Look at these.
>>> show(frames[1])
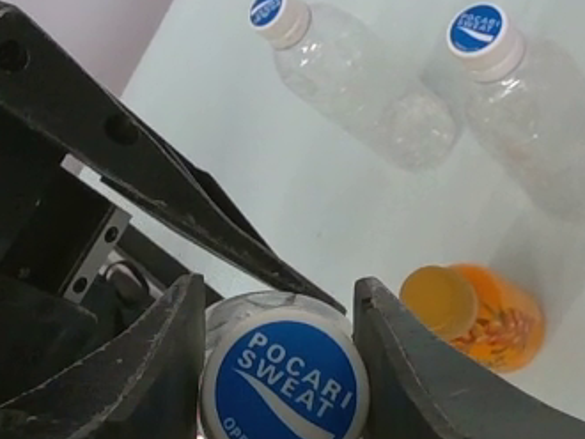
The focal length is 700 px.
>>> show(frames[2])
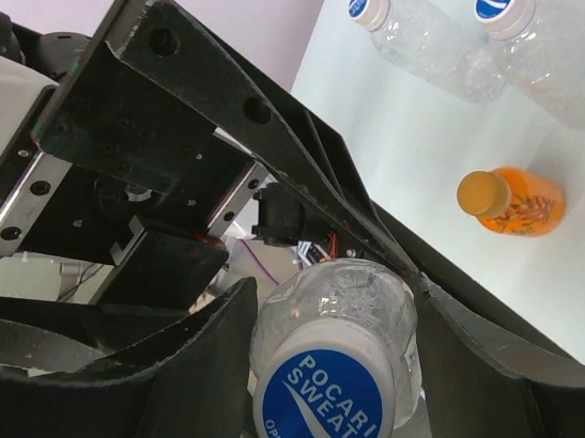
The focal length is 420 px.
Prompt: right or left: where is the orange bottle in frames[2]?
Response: right

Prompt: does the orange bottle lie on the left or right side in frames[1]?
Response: right

